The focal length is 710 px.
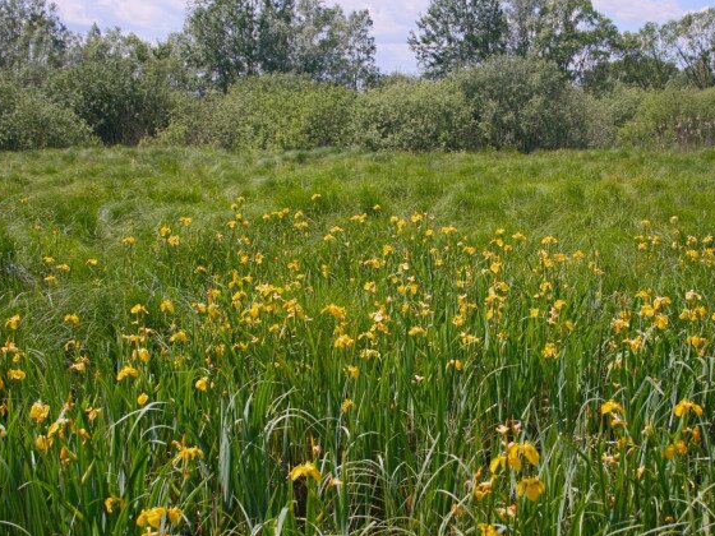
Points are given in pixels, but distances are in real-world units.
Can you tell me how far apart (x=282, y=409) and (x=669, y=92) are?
20779 millimetres

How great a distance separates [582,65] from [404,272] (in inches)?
1769

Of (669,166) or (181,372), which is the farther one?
(669,166)

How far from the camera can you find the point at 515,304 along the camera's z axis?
3.47 m

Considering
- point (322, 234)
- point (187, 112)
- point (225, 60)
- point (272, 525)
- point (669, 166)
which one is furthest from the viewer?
point (225, 60)

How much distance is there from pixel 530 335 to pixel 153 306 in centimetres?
213

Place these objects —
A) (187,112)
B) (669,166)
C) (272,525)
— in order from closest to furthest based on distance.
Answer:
(272,525) < (669,166) < (187,112)

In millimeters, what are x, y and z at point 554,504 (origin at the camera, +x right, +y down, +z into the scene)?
(493, 592, 1738)

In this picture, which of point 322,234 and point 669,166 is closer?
point 322,234

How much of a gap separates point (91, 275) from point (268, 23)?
30.0 meters

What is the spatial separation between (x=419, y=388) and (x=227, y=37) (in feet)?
105

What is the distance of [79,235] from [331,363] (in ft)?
14.0

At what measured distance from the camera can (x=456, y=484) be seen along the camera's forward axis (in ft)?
6.73

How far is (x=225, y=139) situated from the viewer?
18.2m

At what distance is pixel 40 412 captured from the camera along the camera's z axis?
1981 millimetres

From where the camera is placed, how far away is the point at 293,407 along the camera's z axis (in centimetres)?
249

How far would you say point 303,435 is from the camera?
8.15ft

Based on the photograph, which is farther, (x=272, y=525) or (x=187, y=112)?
(x=187, y=112)

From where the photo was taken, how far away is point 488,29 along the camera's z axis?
3817cm

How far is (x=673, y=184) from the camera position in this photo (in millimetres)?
8607

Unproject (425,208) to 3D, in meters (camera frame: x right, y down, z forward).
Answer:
(0.72, -0.62, 7.36)

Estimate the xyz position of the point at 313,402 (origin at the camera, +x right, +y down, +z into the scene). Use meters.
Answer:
(-0.16, 0.49, 2.61)

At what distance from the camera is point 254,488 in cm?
205
